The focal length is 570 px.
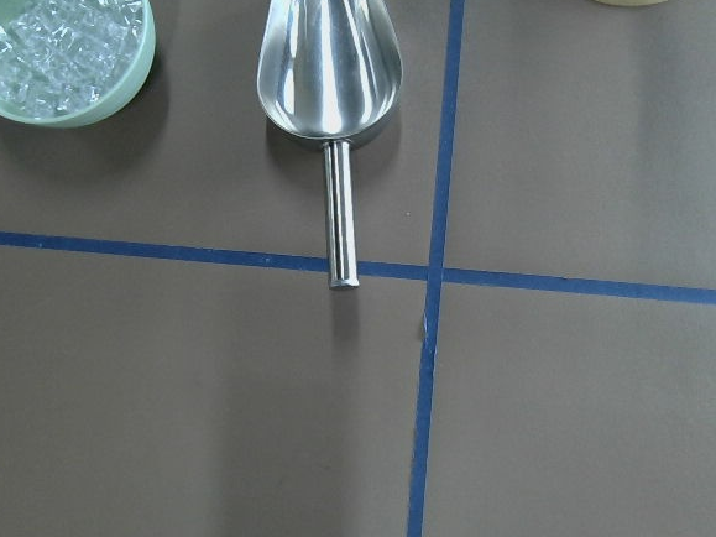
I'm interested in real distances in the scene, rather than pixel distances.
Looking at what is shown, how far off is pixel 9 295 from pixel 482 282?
1.119 ft

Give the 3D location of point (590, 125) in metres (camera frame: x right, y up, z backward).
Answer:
(0.163, 0.100, -0.400)

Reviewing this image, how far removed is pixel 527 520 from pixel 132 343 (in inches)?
11.64

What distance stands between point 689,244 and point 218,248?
326 mm

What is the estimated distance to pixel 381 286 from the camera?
39.9cm

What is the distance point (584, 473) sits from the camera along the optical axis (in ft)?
1.237

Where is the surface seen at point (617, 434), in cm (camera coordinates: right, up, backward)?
(17.2, -11.0, -37.8)

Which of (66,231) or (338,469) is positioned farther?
(66,231)

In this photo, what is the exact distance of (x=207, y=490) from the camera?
0.393 meters

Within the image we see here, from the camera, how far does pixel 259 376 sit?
399 mm

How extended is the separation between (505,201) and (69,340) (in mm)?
325

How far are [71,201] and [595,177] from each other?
377mm

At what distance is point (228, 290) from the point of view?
406mm

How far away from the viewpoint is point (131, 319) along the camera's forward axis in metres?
0.409

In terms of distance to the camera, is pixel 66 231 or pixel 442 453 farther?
pixel 66 231

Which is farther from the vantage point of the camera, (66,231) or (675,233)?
(66,231)

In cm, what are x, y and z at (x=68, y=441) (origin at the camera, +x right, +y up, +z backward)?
(-20.3, -12.1, -40.3)

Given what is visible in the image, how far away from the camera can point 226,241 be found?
41.0 centimetres

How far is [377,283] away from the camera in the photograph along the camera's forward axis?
40.0cm

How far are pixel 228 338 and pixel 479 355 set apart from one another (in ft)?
0.573

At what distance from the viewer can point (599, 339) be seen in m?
0.385
